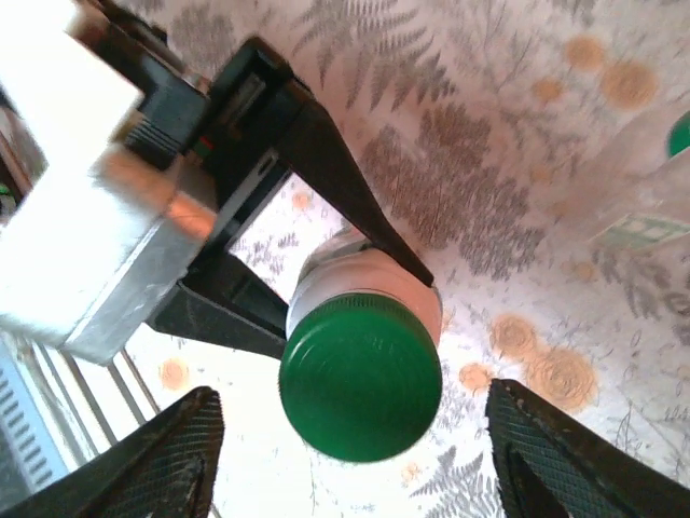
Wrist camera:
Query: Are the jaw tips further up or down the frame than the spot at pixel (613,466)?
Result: Up
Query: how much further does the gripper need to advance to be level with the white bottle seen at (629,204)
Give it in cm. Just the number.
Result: 13.2
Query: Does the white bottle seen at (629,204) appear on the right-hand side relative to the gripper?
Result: Yes
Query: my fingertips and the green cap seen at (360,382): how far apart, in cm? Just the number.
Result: 0.5
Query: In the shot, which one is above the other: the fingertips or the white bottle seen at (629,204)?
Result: The white bottle seen at (629,204)
